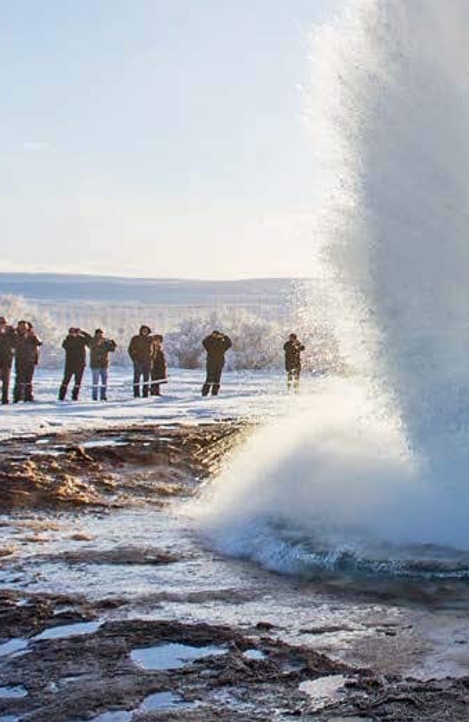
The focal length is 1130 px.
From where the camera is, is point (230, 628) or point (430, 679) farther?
point (230, 628)

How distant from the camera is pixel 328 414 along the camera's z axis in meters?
15.6

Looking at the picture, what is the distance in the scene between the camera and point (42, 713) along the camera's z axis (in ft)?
19.1

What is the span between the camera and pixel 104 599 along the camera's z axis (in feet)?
26.8

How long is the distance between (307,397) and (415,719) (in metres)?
21.0

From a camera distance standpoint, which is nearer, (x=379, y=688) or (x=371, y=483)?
(x=379, y=688)

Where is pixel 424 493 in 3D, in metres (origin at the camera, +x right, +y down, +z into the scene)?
(1.76, 1.22, 10.60)

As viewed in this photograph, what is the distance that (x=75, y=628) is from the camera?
739cm

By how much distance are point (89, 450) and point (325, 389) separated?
1448 centimetres

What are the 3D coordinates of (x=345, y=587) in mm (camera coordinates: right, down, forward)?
(821, 1649, 8519)

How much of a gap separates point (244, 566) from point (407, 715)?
3839 millimetres

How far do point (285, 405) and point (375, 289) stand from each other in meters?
13.0

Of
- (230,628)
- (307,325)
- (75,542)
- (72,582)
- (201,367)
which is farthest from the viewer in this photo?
(201,367)

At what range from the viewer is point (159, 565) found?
9415 millimetres

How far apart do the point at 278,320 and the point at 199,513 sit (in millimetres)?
44222

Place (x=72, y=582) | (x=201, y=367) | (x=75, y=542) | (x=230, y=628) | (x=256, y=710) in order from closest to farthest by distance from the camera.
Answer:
(x=256, y=710)
(x=230, y=628)
(x=72, y=582)
(x=75, y=542)
(x=201, y=367)

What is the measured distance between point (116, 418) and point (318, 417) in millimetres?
7296

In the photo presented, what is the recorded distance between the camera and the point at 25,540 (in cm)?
1071

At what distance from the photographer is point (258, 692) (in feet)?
19.7

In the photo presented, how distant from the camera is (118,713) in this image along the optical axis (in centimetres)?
578

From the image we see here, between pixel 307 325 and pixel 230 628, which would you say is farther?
pixel 307 325

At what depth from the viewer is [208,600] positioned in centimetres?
808

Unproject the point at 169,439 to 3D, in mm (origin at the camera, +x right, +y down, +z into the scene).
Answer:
(-998, 1197, 18073)
